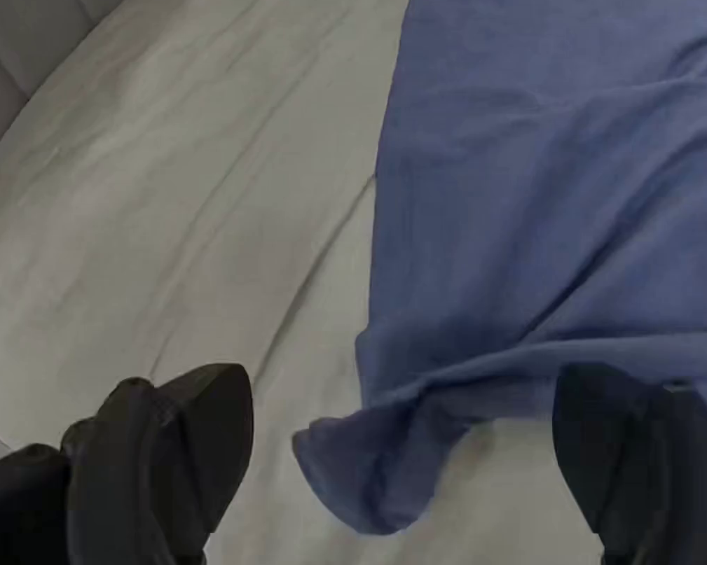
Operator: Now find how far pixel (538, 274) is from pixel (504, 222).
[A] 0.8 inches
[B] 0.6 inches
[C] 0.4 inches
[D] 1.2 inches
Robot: [D] 1.2 inches
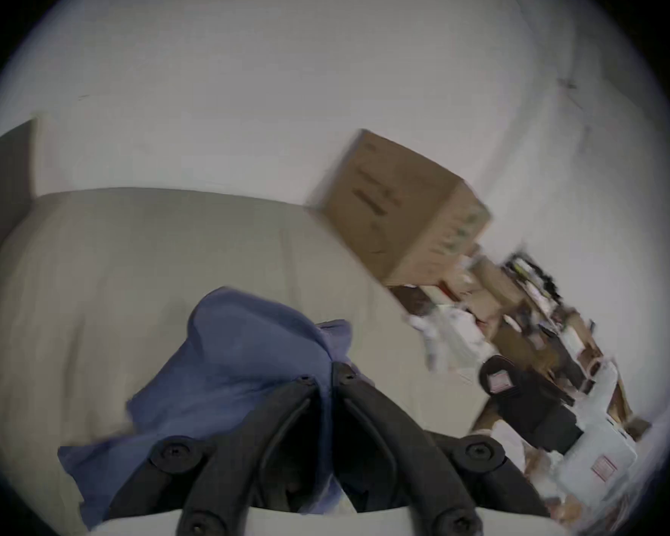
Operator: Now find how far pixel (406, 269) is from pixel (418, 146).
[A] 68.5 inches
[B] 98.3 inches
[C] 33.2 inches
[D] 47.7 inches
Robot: [C] 33.2 inches
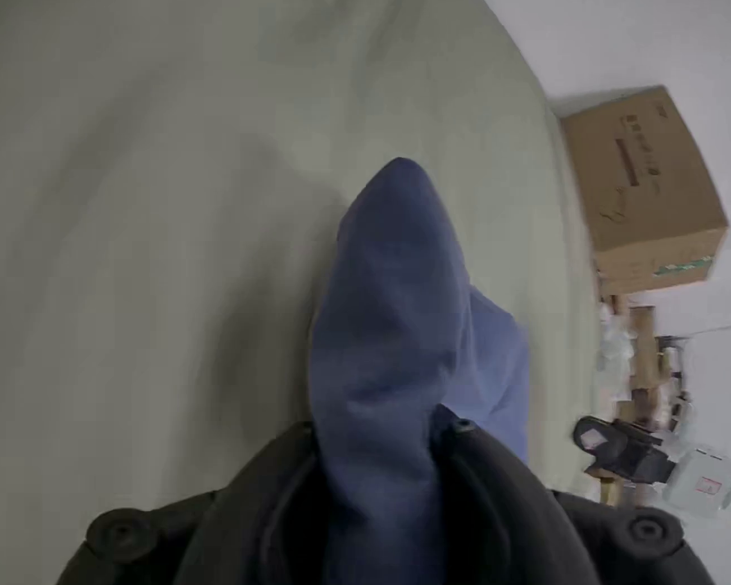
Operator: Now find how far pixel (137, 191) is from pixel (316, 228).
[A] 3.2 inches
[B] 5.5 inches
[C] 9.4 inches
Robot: [A] 3.2 inches
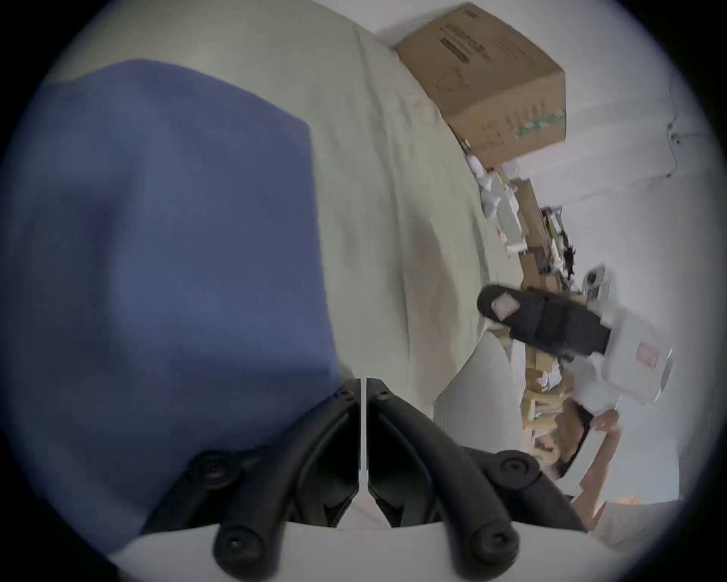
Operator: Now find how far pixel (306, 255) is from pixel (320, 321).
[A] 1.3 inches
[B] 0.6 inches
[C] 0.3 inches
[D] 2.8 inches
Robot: [A] 1.3 inches
